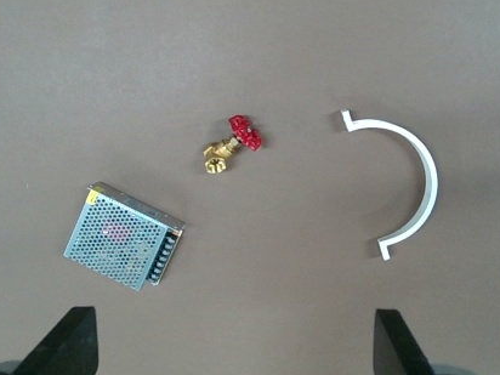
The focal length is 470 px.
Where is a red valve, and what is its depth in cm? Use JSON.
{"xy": [240, 124], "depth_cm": 56.6}
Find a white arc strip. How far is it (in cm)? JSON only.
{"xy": [419, 219], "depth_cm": 59.0}
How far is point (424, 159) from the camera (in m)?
0.580
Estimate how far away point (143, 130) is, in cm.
61.4
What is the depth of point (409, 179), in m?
0.607
